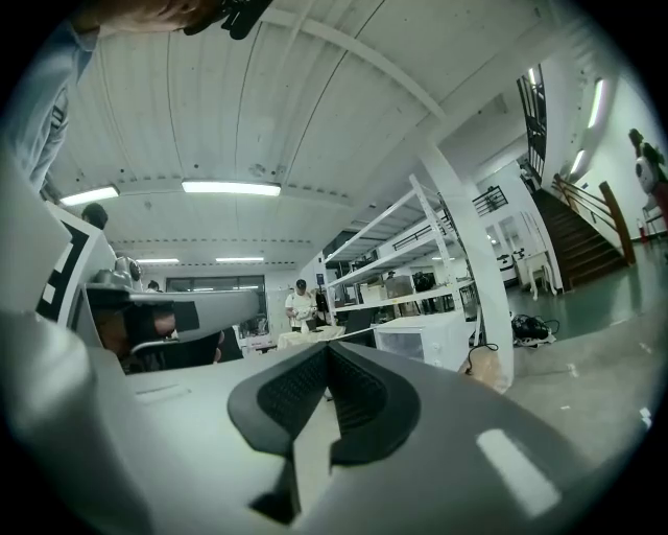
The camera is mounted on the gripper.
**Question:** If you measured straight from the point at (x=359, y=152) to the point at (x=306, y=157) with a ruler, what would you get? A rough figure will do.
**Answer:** A straight line from the point at (x=359, y=152) to the point at (x=306, y=157) would be 70 centimeters long.

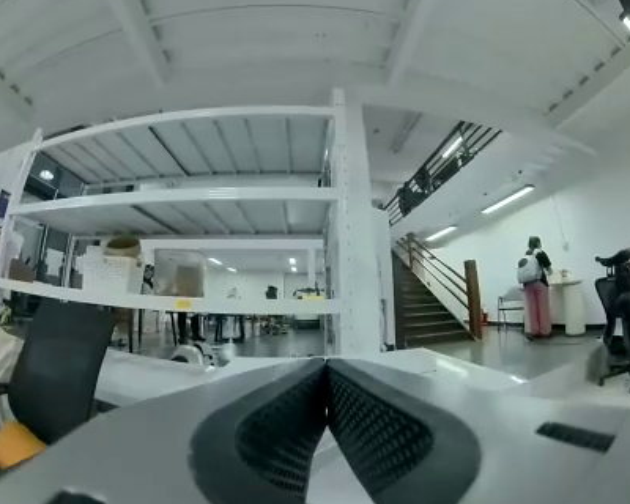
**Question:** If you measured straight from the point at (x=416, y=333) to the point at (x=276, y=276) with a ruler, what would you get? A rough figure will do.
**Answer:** A straight line from the point at (x=416, y=333) to the point at (x=276, y=276) would be 405 centimeters long.

